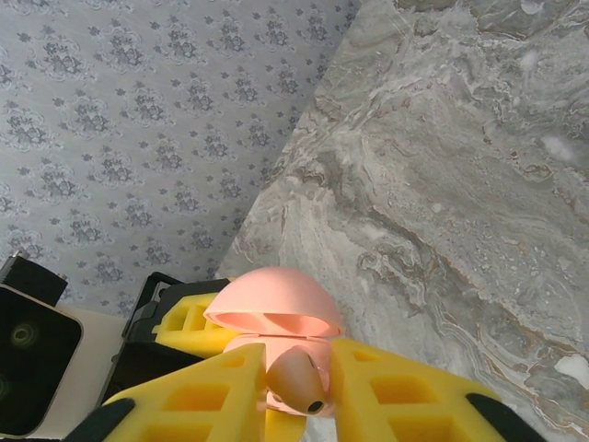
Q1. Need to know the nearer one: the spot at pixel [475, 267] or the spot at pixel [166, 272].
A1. The spot at pixel [475, 267]

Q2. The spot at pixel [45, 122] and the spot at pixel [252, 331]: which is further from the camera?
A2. The spot at pixel [45, 122]

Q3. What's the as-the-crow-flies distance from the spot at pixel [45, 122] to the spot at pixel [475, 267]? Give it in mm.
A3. Around 604 mm

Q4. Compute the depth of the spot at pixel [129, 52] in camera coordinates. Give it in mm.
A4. Around 556 mm

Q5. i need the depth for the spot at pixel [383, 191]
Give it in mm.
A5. Around 442 mm

